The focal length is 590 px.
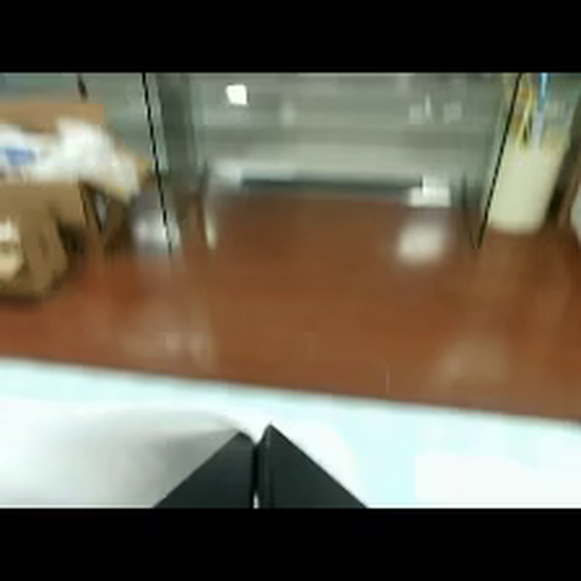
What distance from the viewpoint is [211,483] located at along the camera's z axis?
0.145 m

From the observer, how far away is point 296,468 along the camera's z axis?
0.158 meters
